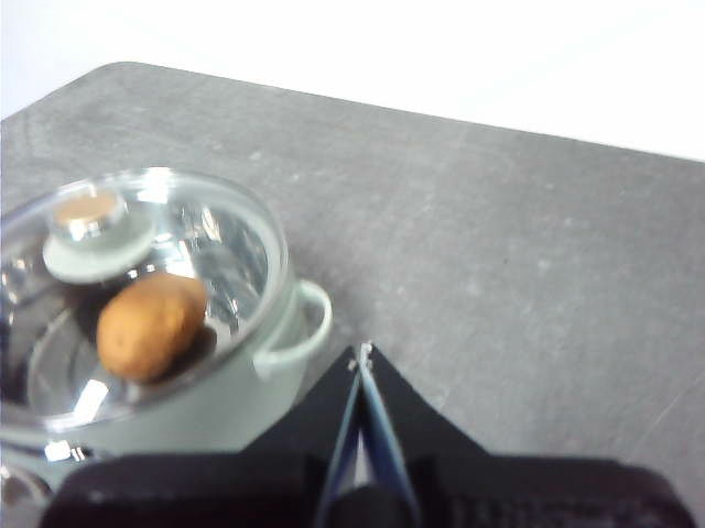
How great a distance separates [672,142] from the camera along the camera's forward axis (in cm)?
67.2

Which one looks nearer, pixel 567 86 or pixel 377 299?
pixel 377 299

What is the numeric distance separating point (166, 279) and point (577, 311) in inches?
14.89

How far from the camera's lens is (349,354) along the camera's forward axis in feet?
0.394

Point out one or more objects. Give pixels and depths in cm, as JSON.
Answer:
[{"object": "potato", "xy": [150, 326], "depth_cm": 36.1}]

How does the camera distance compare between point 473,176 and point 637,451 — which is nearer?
point 637,451

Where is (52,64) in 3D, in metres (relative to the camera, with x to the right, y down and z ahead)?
(-0.643, -0.414, 1.036)

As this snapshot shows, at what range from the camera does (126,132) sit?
2.489 feet

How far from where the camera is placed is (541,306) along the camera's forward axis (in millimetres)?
494

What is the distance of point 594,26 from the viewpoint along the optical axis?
62.2 centimetres

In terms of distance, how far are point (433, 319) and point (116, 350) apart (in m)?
0.278

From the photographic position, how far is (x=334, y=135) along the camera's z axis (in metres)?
0.739

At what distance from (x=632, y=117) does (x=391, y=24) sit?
0.357 metres

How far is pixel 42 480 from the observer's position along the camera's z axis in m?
0.294

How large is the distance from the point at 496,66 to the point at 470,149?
120 mm

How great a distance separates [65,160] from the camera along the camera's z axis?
70.9 cm

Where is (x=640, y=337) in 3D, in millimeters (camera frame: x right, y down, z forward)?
(260, 70, 465)

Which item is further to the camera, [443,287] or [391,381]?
[443,287]
